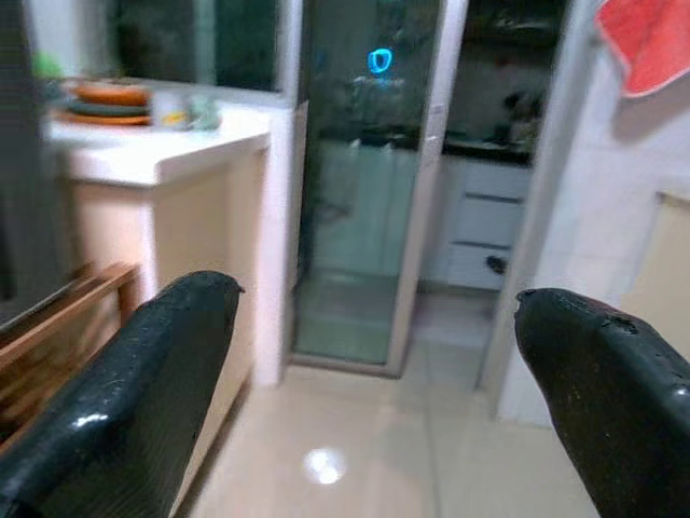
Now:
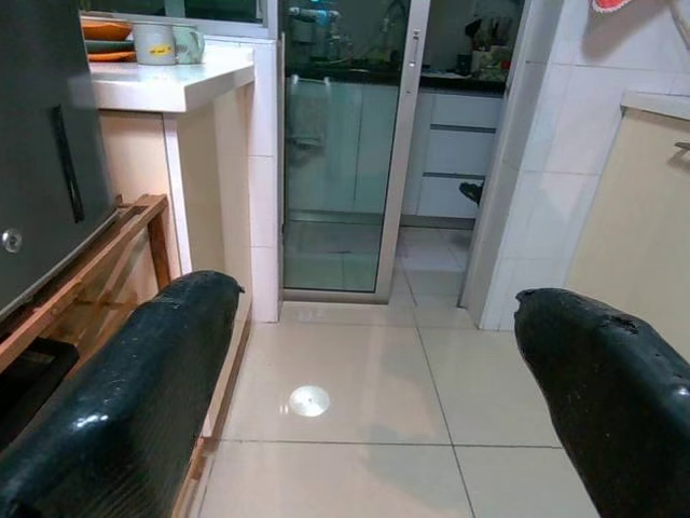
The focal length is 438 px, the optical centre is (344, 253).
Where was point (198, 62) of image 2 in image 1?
[214, 128]
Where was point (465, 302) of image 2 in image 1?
[483, 383]
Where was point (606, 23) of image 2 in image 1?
[637, 108]
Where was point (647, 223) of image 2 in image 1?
[687, 326]
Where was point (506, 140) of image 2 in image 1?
[531, 216]
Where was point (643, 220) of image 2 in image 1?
[682, 321]
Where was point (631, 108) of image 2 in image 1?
[669, 196]
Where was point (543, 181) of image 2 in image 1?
[570, 265]
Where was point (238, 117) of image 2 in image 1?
[247, 181]
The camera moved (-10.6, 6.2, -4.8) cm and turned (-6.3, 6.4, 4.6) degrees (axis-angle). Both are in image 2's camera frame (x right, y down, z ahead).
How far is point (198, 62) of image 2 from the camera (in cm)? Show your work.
Match in image 1: (214, 128)
Lens distortion: small
With the camera's turn undone = (214, 128) rotated by (6.3, -6.4, -4.6) degrees = (140, 81)
Disparity in x = 140 − 198 = -58 px
Pixels from centre = 140 − 344 = -204 px
Depth = (focal length × move right − pixels from centre × move ahead) / disparity = (438 × (-10.6) − (-204) × (-4.8)) / (-58) = (-4642.8 − 979.2) / (-58) = -5622 / (-58) = 96.9 cm
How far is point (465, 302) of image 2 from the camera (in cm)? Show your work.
Match in image 1: (483, 383)
Lens distortion: small
With the camera's turn undone = (483, 383) rotated by (6.3, -6.4, -4.6) degrees = (436, 320)
Disparity in x = 436 − 465 = -29 px
Pixels from centre = 436 − 344 = 92 px
Depth = (focal length × move right − pixels from centre × move ahead) / disparity = (438 × (-10.6) − 92 × (-4.8)) / (-29) = (-4642.8 − (-441.6)) / (-29) = -4201.2 / (-29) = 144.9 cm
